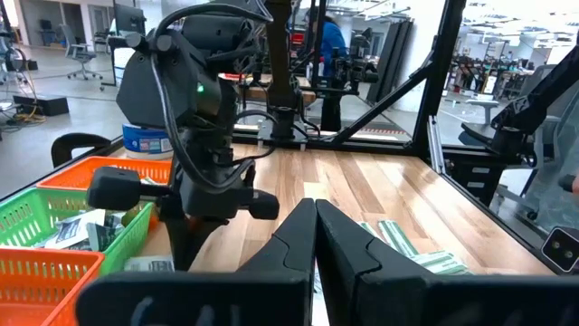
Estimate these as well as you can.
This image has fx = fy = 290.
Compared to the spot at pixel (x=532, y=222), how much farther from the lens is the spot at pixel (x=564, y=27)? 1.31 m
Depth to the spot at pixel (x=81, y=255), please. 0.26 m
The spot at pixel (x=21, y=108) closer than 7 m to the lens? Yes or no? yes
Please tell me the depth of the spot at pixel (x=104, y=110) as seen from the camera. 3.93 m
Compare the depth of the spot at pixel (x=350, y=287) and the spot at pixel (x=185, y=68). Which is farther? the spot at pixel (x=185, y=68)
Give an estimate of the distance between the spot at pixel (x=21, y=108) and the spot at pixel (x=532, y=222). 5.20 m
Report the point-to-point distance between the spot at pixel (x=350, y=287) and the spot at pixel (x=81, y=255). 0.28 m
Please estimate how far the spot at pixel (x=564, y=27) lies from the spot at pixel (x=104, y=110). 5.65 m
